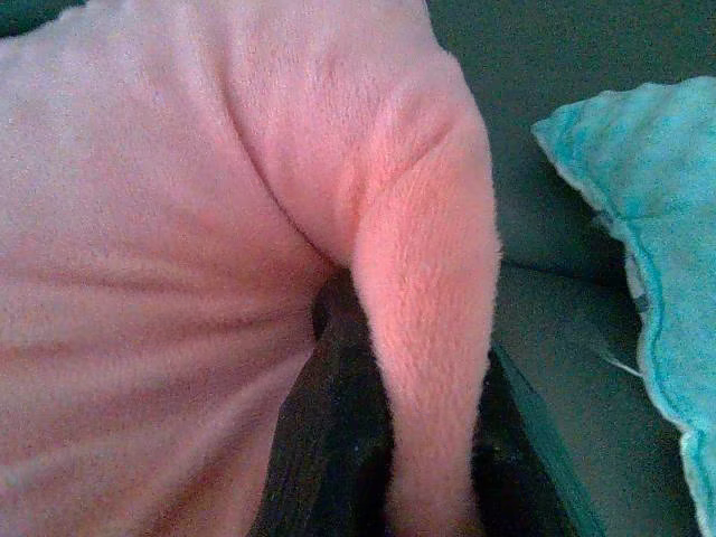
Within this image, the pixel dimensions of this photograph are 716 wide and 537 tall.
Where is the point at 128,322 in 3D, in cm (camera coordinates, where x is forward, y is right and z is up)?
(8.6, -4.4, -1.1)

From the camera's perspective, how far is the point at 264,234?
9.4cm

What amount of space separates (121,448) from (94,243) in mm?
39

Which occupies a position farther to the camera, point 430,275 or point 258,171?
point 258,171

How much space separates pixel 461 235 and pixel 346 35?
0.05m

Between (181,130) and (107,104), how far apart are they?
1.8 cm

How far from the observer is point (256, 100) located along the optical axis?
9.2 cm

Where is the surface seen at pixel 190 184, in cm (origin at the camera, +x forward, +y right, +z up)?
(9.3, -3.4, 1.6)

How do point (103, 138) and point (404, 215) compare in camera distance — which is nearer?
point (404, 215)

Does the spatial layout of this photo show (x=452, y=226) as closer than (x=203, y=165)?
Yes

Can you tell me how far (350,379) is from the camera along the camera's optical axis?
0.06 metres

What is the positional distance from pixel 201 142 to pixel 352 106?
3.3 centimetres

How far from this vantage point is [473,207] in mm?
64

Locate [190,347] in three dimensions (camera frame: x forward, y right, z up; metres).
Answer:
(0.090, -0.033, -0.017)

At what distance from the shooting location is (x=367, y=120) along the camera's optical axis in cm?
8.0

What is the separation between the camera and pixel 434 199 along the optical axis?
6.4 cm

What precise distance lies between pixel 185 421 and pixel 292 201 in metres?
0.05

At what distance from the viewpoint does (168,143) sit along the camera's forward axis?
9.3 centimetres

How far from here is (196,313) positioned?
0.09 m

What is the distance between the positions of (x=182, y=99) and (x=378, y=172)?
49 mm

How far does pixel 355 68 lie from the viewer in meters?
0.09
